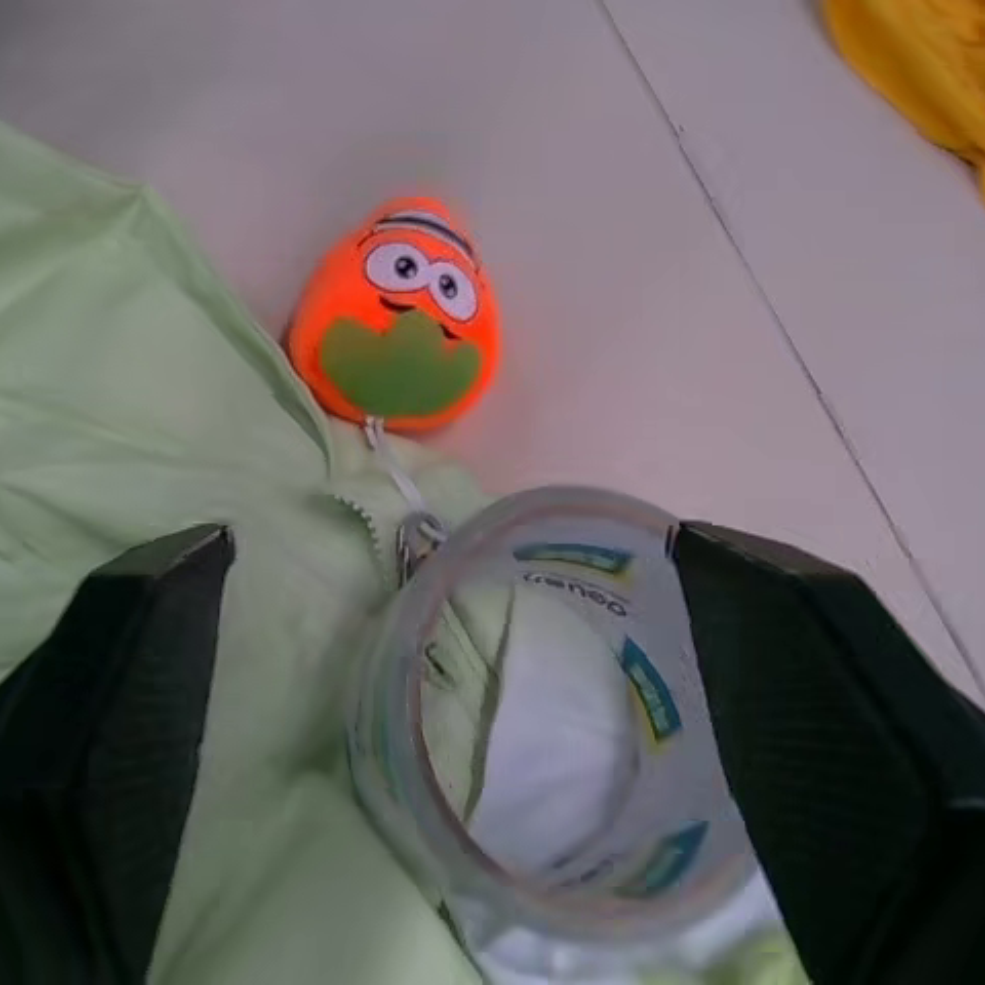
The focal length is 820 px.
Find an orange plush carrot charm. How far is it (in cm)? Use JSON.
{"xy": [397, 319], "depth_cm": 24.4}
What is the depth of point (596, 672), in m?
0.217
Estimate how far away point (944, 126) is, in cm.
40.6
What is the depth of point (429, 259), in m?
0.254
